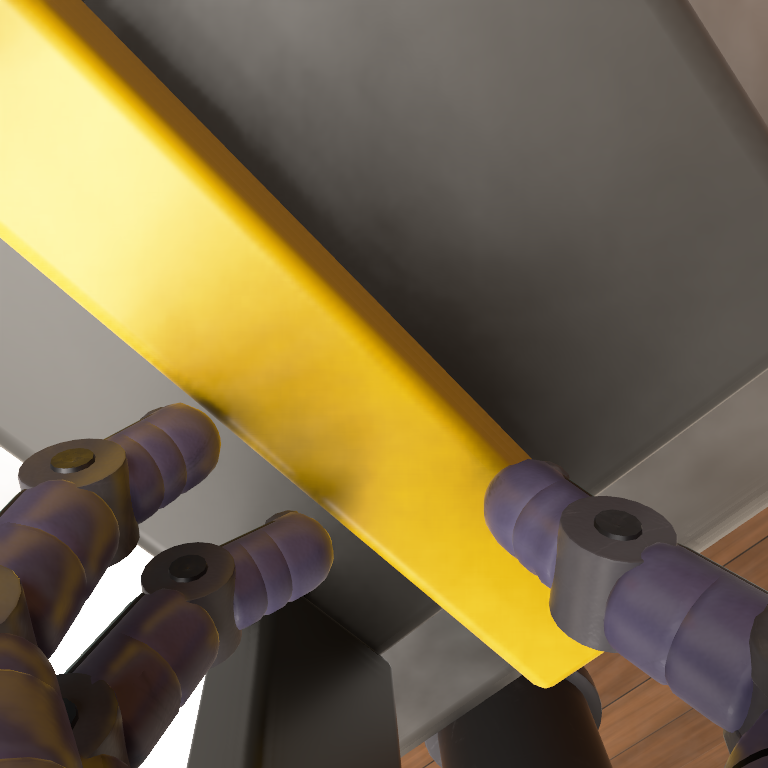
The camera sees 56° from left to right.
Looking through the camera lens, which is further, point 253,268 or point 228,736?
point 228,736

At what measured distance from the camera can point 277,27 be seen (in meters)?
0.11

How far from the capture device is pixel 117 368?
134mm

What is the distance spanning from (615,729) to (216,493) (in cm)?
161.5

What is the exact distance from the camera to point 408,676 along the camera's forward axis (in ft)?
0.83

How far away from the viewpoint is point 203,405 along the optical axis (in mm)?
94

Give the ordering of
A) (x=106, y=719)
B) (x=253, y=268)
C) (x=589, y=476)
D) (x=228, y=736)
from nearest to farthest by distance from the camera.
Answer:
1. (x=106, y=719)
2. (x=253, y=268)
3. (x=228, y=736)
4. (x=589, y=476)

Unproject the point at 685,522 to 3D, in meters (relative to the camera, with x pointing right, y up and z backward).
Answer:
(0.098, -0.045, -0.234)

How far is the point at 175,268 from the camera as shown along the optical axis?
0.278 ft

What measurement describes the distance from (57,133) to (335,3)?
0.05 m

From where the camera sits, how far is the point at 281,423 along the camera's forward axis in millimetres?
94

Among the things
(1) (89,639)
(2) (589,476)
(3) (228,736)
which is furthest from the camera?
(1) (89,639)

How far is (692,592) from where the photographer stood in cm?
6.8

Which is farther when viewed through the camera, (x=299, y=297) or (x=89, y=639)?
(x=89, y=639)

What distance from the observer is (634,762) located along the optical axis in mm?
1553

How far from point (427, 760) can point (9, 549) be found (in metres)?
1.65

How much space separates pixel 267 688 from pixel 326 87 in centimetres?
10.4

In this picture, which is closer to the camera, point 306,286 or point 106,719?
point 106,719

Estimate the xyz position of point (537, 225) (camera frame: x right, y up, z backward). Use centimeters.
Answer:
(2.7, 2.8, -12.8)

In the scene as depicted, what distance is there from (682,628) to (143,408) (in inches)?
4.12

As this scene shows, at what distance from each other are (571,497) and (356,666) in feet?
0.30

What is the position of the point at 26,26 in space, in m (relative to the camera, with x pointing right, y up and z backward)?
(-0.037, 0.037, -0.073)

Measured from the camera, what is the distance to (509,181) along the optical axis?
12.5 centimetres
